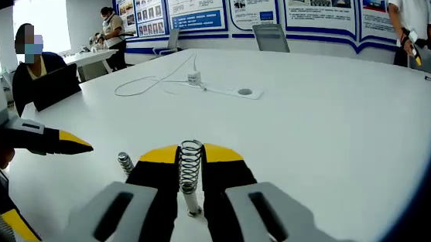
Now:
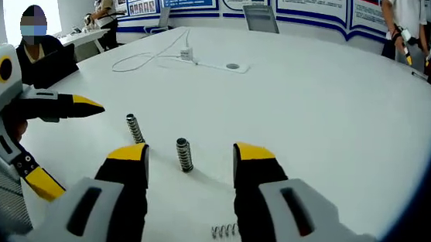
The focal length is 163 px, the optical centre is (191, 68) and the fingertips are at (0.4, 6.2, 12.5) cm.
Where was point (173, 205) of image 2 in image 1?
out of view
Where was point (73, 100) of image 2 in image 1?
[59, 137]
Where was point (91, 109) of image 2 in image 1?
[79, 147]
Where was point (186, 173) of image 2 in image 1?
[194, 217]
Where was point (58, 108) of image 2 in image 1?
[44, 143]
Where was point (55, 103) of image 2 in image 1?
[40, 137]
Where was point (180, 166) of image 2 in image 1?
[187, 208]
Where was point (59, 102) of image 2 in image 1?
[45, 137]
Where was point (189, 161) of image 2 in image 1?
[196, 204]
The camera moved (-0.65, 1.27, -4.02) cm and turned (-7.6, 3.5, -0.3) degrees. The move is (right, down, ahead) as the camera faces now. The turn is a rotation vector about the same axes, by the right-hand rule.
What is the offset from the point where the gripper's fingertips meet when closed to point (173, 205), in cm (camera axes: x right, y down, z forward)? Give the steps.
Match in image 1: out of view, so can't triangulate
Estimated depth ≈ 13.6 cm
Right of the camera ≈ -2.1 cm
Down from the camera ≈ 15.6 cm
From the fingertips = (right, down, depth) - fingertips = (-2.1, 15.6, 13.6) - (0.4, 6.2, 12.5) = (-2.5, 9.4, 1.1) cm
Between the fingers? no
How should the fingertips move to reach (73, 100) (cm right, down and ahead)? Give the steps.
Match in image 1: (59, 137)
Lens distortion: too large to triangulate
Estimated depth ≈ 16.6 cm
Right of the camera ≈ -15.3 cm
Down from the camera ≈ 4.2 cm
From the fingertips = (right, down, depth) - fingertips = (-15.3, 4.2, 16.6) - (0.4, 6.2, 12.5) = (-15.7, -2.0, 4.1) cm
Between the fingers? no
